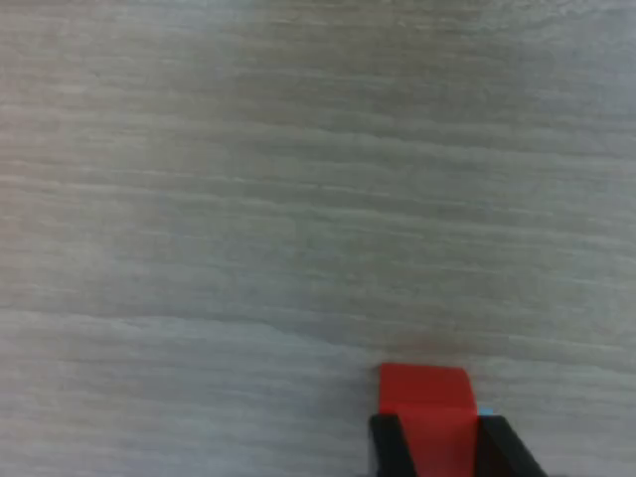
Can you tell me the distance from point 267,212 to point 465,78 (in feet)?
0.214

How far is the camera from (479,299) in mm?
175

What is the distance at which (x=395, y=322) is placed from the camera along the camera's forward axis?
0.179 metres

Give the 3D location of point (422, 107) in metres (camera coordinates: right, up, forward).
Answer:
(0.028, 0.036, 0.164)

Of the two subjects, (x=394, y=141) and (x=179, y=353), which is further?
(x=179, y=353)

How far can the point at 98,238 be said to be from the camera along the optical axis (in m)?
0.182

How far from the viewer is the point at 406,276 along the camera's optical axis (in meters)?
0.175

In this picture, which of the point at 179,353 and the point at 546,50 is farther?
the point at 179,353

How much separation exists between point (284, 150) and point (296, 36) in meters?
0.030

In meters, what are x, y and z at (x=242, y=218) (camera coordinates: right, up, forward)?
(-0.022, 0.006, 0.176)

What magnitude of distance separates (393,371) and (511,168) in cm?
6.6

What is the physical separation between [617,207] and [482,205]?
35 millimetres

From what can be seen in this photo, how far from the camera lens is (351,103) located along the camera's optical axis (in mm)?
165

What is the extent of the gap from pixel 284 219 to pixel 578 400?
101mm

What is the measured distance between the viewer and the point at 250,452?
0.636ft

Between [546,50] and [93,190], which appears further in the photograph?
[93,190]

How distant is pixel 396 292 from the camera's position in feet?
0.580

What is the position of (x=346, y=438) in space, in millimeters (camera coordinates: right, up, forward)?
(9, -62, 190)

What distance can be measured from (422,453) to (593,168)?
87mm

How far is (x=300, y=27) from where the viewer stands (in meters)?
0.162

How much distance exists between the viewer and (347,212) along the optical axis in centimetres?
17.3
